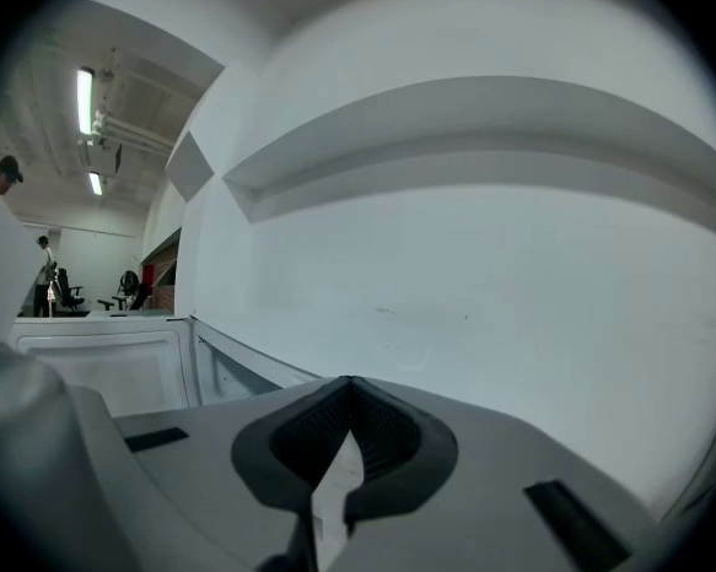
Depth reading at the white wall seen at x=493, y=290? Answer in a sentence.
The estimated depth of the white wall seen at x=493, y=290 from the camera is 32.6 centimeters.

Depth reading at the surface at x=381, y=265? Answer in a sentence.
The estimated depth of the surface at x=381, y=265 from the camera is 43.3 centimeters.

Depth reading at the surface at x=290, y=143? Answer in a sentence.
The estimated depth of the surface at x=290, y=143 from the camera is 42.5 centimeters.

